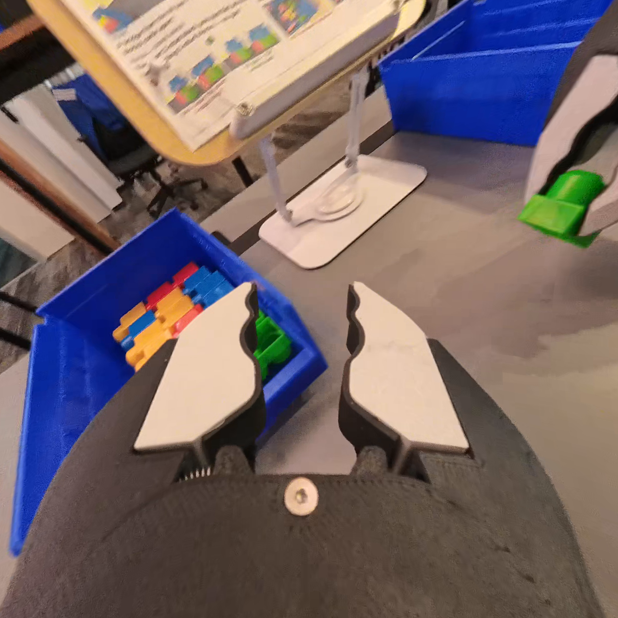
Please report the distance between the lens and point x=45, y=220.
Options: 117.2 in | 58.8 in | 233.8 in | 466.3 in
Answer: 117.2 in
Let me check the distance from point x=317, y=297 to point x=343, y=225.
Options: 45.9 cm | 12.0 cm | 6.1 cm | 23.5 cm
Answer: 12.0 cm
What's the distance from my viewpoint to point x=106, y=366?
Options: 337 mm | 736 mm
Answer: 337 mm
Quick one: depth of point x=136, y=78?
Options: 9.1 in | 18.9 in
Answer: 9.1 in
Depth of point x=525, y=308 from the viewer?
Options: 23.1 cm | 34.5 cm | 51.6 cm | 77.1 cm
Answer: 23.1 cm
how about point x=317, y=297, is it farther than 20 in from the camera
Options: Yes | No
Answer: No
